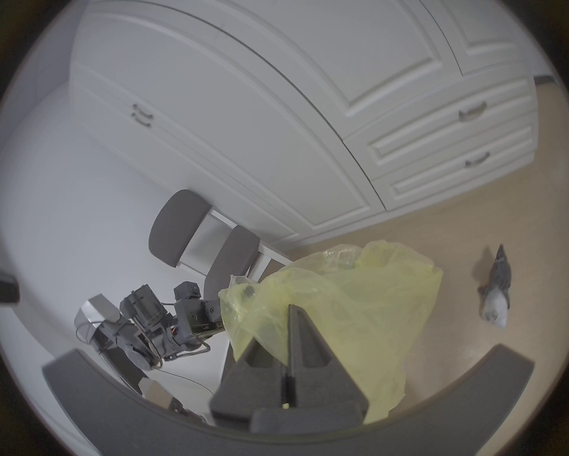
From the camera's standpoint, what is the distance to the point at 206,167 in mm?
561

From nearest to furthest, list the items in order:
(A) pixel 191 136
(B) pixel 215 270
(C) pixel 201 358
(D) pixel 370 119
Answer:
(D) pixel 370 119 < (A) pixel 191 136 < (B) pixel 215 270 < (C) pixel 201 358

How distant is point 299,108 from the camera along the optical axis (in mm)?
337

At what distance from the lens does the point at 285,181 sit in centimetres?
55.9

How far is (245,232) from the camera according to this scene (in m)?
0.615

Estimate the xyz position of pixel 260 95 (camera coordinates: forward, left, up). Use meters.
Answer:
(0.320, 0.063, 0.347)

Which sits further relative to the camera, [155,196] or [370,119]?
[155,196]

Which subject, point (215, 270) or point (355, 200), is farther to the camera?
point (215, 270)

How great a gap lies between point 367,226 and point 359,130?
0.477 meters

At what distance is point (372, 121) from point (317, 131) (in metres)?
0.152

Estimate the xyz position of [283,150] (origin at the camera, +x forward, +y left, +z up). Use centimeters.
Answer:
(45.3, 0.2, 24.6)

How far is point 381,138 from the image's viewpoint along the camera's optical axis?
34.5 centimetres

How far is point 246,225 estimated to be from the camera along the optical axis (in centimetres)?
87.7

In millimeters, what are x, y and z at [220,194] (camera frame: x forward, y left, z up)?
(689, 304, 161)

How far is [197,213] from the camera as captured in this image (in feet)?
2.297

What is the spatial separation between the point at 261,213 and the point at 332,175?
39.7 cm

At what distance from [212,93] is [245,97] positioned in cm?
10.4

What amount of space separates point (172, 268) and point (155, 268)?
10.6cm

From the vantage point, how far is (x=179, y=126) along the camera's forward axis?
1.354 feet

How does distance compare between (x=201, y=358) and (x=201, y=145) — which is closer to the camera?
(x=201, y=145)

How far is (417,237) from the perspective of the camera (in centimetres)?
48.6

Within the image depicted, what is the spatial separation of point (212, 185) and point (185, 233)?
280mm

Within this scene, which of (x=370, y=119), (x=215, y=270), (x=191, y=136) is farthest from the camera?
(x=215, y=270)
